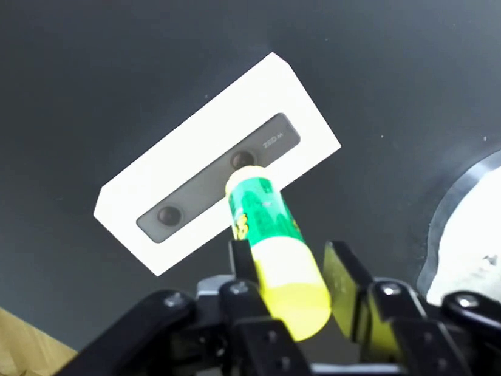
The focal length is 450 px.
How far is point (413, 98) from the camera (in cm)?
31.8
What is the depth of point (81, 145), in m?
0.317
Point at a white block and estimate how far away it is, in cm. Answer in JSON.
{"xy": [190, 151], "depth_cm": 28.8}
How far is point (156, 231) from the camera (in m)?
0.300
